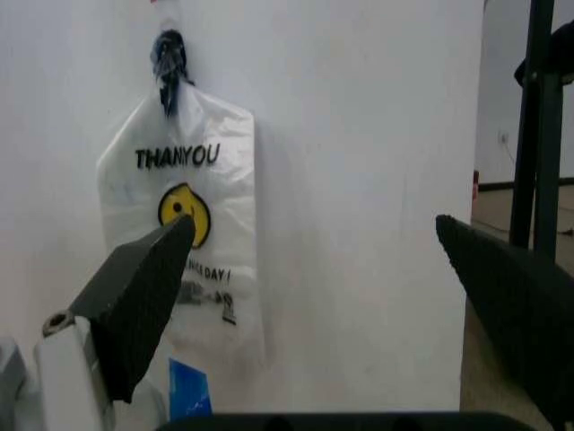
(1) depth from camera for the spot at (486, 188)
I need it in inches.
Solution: about 82.7 inches
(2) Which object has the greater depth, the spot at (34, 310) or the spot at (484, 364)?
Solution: the spot at (484, 364)
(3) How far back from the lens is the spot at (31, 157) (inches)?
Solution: about 21.1 inches
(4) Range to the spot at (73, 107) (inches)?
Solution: about 20.3 inches
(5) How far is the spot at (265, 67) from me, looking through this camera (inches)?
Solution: about 19.4 inches
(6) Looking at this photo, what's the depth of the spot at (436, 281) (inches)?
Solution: about 21.2 inches
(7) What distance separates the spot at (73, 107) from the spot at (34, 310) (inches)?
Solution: about 12.7 inches
